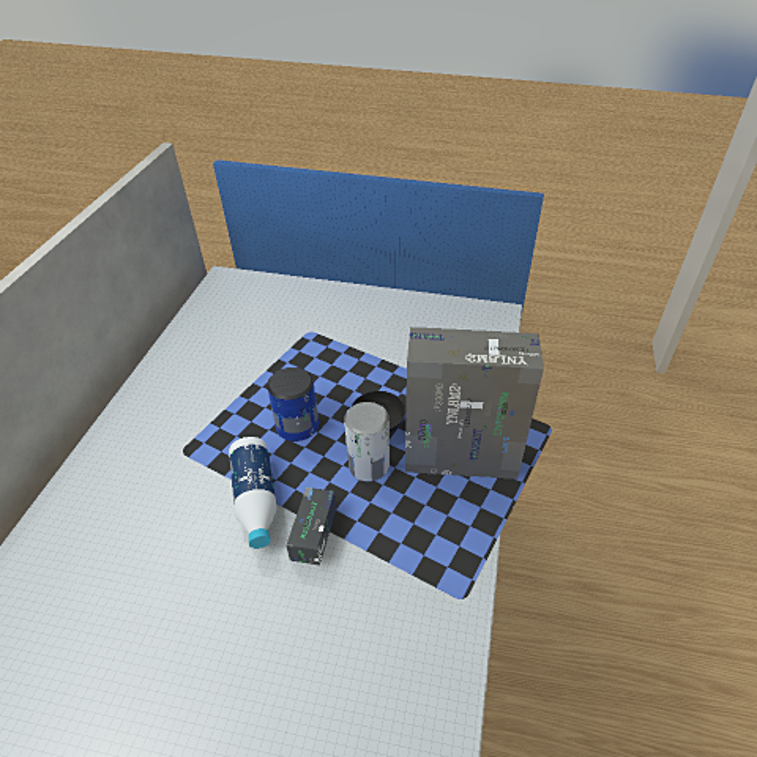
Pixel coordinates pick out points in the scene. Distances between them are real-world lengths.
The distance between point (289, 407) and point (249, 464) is 10.8 cm.
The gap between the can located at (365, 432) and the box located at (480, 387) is 2.6 cm.
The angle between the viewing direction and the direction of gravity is 46°.
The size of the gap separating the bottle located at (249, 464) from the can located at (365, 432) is 12.0 cm.
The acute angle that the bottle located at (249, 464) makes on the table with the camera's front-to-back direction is 13°.
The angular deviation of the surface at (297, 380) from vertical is 90°.
